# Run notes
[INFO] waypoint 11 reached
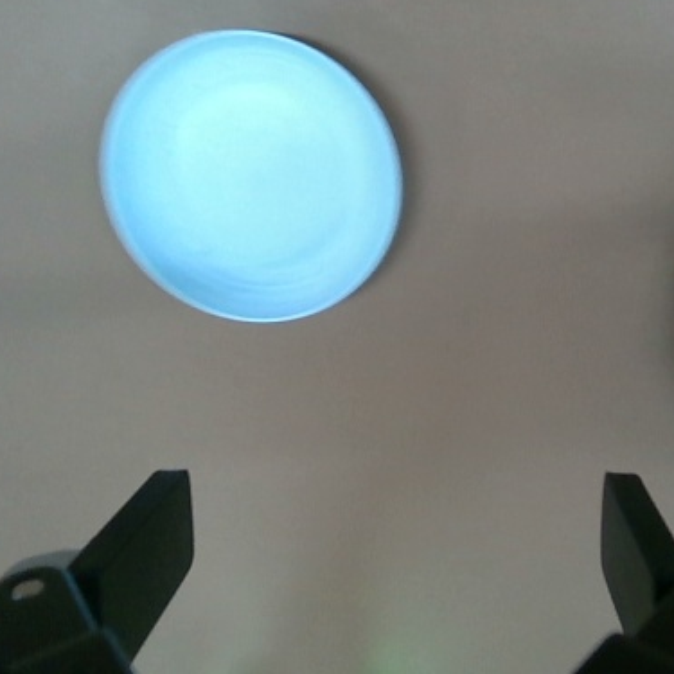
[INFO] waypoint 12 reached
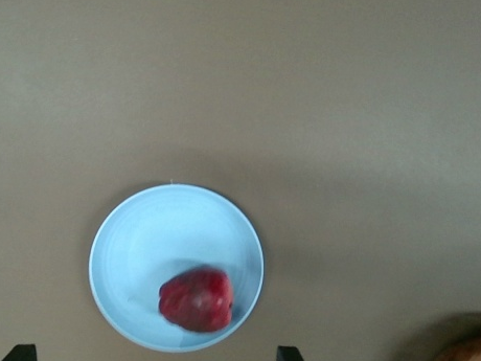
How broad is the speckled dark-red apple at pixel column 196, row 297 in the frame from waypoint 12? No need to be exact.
About 8 centimeters
